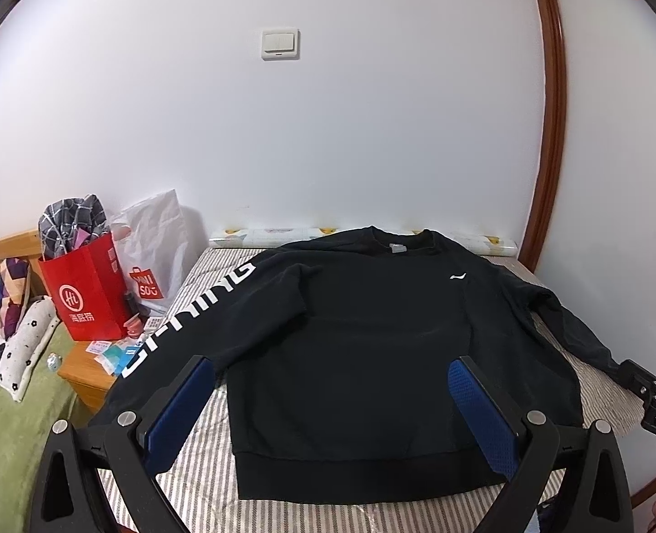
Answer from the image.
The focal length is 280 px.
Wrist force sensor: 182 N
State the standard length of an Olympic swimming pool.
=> 50 metres
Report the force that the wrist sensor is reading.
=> 182 N
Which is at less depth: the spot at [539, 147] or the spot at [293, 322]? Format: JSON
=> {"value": "spot at [293, 322]"}
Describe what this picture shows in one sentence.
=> A black long-sleeved sweatshirt is spread out on a striped bed cover in front of robot grippers, with shopping bags off to the left and a white wall behind.
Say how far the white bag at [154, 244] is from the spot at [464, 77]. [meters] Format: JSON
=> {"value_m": 0.900}
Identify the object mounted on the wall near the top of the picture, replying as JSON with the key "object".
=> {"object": "light switch"}
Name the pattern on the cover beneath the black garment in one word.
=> Striped
